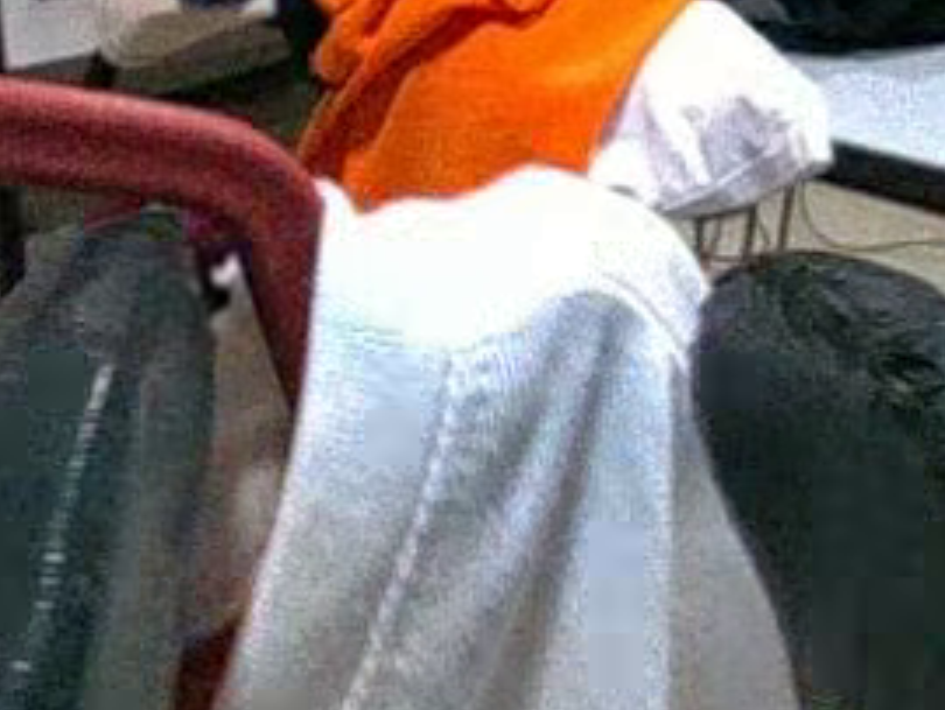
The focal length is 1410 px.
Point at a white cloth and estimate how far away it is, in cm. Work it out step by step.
Location: (719, 124)
Endpoints: (636, 80), (814, 170)
Size in pixels = √((814 - 636)² + (170 - 80)²) = 199 px
Real size ≈ 9.0 cm
Depth = focal length × real size / size in pixels = 1410 × 9.0 / 199 = 63.8 cm
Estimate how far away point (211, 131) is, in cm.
9.4
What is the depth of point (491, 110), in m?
0.65
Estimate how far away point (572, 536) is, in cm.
9.9
